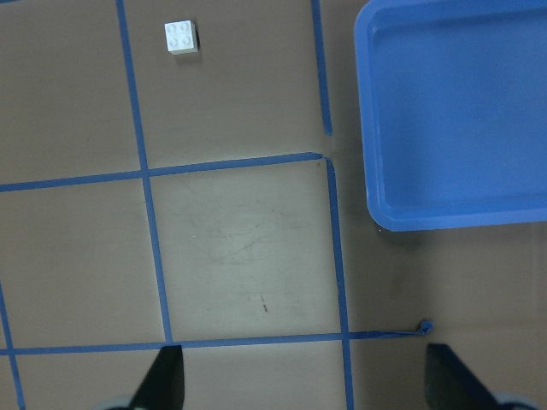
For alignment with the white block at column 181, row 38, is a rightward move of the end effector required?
Nope

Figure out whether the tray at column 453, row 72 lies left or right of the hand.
Right

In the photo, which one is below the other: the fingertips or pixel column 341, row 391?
Pixel column 341, row 391

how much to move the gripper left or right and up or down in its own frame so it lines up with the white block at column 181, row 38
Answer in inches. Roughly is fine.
5in to the left, 9in up

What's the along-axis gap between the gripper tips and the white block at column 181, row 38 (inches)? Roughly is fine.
Approximately 14in

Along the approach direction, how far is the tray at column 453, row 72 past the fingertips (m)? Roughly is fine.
Approximately 0.32m

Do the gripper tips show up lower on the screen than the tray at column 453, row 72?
Yep

